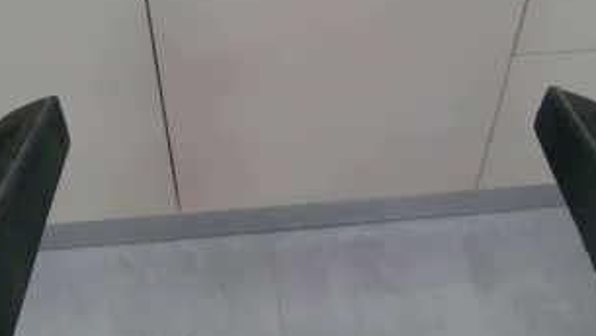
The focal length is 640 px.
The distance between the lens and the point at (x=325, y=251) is 0.918 m.
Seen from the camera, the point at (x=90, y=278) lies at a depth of 0.863 m.
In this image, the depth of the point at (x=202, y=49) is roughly 0.654 m.
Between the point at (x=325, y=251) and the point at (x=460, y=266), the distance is 0.190 m.
